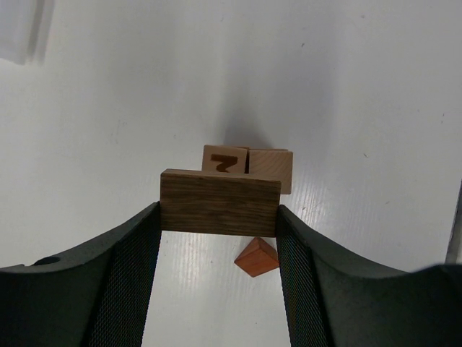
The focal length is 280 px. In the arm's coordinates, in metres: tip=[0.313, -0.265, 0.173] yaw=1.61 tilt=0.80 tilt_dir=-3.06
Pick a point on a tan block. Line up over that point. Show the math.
Tan block: at (220, 158)
Where the gripper would land: (218, 208)
Offset right in the image ≈ -0.003 m
Offset up in the image ≈ 0.026 m
Image right, in the arm's axes = (cos(yaw), sin(yaw)) = (cos(1.61), sin(1.61)) = (-0.039, 0.999)
Image up, in the arm's axes = (-sin(yaw), cos(yaw)) = (-0.999, -0.039)
Move = offset right × image right + offset up × image up = -0.003 × (-0.039, 0.999) + 0.026 × (-0.999, -0.039) = (-0.026, -0.004) m
New position = tip + move = (0.313, -0.265) + (-0.026, -0.004) = (0.287, -0.269) m
Length of the move = √((-0.026)² + (-0.004)²) = 0.026 m
Already lined up (within 0.02 m)? 0.026 ≥ 0.02, so no
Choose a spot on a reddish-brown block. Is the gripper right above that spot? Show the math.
Reddish-brown block: at (257, 259)
Where the gripper would land: (218, 208)
Offset right in the image ≈ 0.028 m
Offset up in the image ≈ -0.081 m
Image right, in the arm's axes = (cos(yaw), sin(yaw)) = (cos(1.61), sin(1.61)) = (-0.039, 0.999)
Image up, in the arm's axes = (-sin(yaw), cos(yaw)) = (-0.999, -0.039)
Move = offset right × image right + offset up × image up = 0.028 × (-0.039, 0.999) + (-0.081) × (-0.999, -0.039) = (0.080, 0.031) m
New position = tip + move = (0.313, -0.265) + (0.080, 0.031) = (0.393, -0.234) m
Length of the move = √(0.080² + 0.031²) = 0.086 m
Lined up (within 0.02 m)? 0.086 ≥ 0.02, so no
